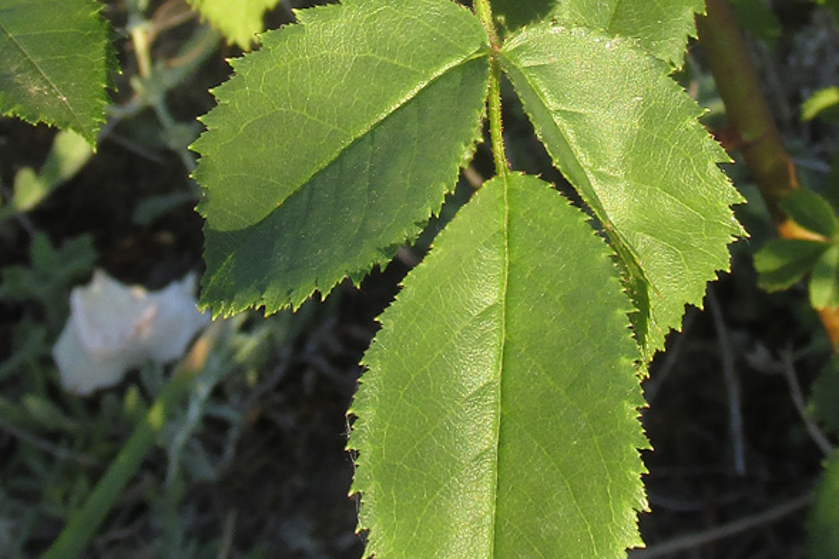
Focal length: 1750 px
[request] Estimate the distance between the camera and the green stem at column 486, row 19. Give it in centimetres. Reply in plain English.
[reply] Roughly 13.9 centimeters.
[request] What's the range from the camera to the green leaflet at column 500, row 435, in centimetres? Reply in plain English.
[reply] Close to 12.7 centimeters.
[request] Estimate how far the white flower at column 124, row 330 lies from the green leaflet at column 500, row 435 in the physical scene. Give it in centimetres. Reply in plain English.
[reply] 17.1 centimeters
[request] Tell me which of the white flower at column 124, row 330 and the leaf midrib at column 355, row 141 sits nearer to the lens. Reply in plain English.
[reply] The nearer one is the leaf midrib.
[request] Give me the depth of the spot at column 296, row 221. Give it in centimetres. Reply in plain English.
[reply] Close to 13.0 centimeters.
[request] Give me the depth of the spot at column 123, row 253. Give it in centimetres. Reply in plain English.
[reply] The camera is 33.8 centimeters from the spot at column 123, row 253.
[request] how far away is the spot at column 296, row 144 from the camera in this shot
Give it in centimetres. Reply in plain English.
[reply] 13.2 centimeters or so.
